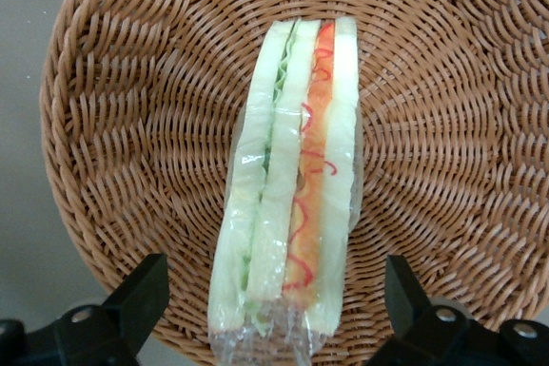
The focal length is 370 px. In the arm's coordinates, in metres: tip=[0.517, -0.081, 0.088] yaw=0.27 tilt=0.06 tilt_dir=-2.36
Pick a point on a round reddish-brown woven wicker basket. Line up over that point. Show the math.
Round reddish-brown woven wicker basket: at (479, 9)
Spot straight below the gripper: (279, 260)
Error right in the image ~ 0.104 m
Error up in the image ~ 0.114 m
Image right, in the arm's axes = (cos(yaw), sin(yaw)) = (cos(0.27), sin(0.27)) = (0.964, 0.267)
Image up, in the arm's axes = (-sin(yaw), cos(yaw)) = (-0.267, 0.964)
Move = error right * image right + error up * image up = 0.104 * (0.964, 0.267) + 0.114 * (-0.267, 0.964) = (0.070, 0.138) m
New position = tip + move = (0.517, -0.081) + (0.070, 0.138) = (0.587, 0.057) m
Length of the move = sqrt(0.070**2 + 0.138**2) = 0.155 m
Already lined up (within 0.02 m)? 0.155 >= 0.02, so no
